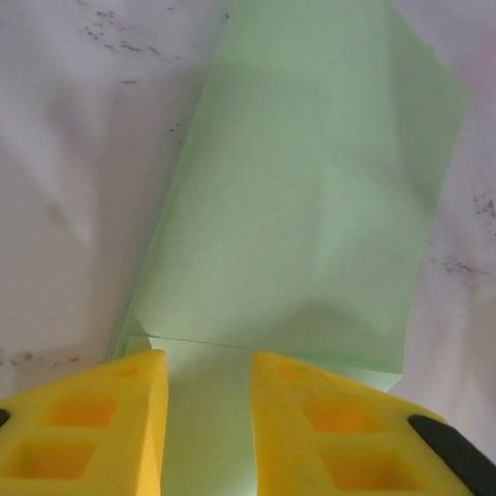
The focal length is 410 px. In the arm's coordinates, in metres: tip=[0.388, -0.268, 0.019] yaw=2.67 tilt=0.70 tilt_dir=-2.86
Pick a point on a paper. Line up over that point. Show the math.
Paper: pixel (310, 207)
Going straight down, the gripper lands at: (197, 364)
Gap right in the picture ≈ 0.036 m
Gap up in the picture ≈ 0.040 m
Picture right, in the arm's axes = (cos(yaw), sin(yaw)) = (cos(2.67), sin(2.67)) = (-0.891, 0.454)
Picture up, in the arm's axes = (-sin(yaw), cos(yaw)) = (-0.454, -0.891)
Move = gap right × picture right + gap up × picture up = 0.036 × (-0.891, 0.454) + 0.040 × (-0.454, -0.891) = (-0.050, -0.019) m
New position = tip + move = (0.388, -0.268) + (-0.050, -0.019) = (0.338, -0.287) m
Distance to move = √((-0.050)² + (-0.019)²) = 0.053 m
Lined up before the move (within 0.02 m)? 0.053 ≥ 0.02, so no
